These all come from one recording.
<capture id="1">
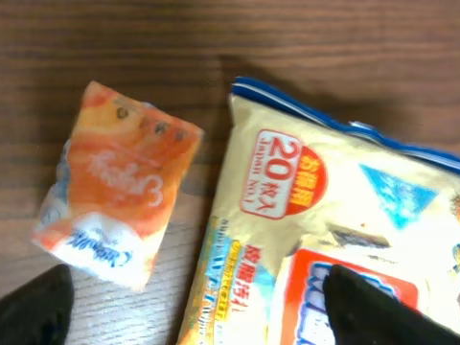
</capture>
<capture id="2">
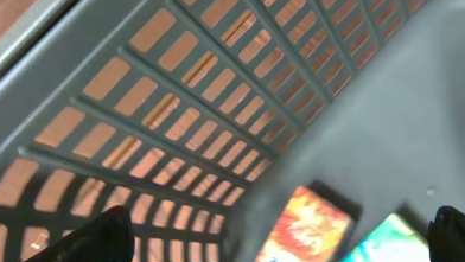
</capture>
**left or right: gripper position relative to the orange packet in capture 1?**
Right

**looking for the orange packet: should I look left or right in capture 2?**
Right

